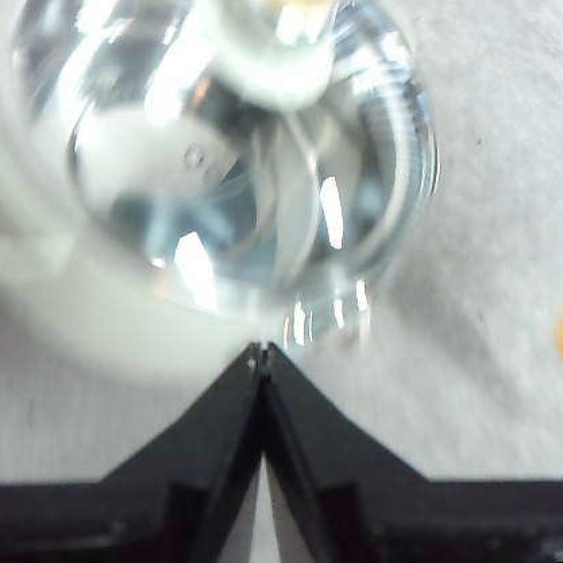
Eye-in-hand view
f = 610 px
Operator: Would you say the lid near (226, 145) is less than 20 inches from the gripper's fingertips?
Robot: Yes.
